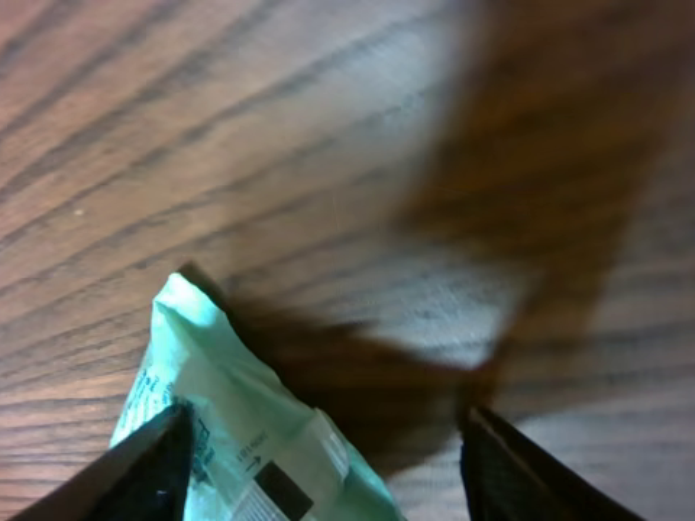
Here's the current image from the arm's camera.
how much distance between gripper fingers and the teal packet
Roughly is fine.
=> 12 millimetres.
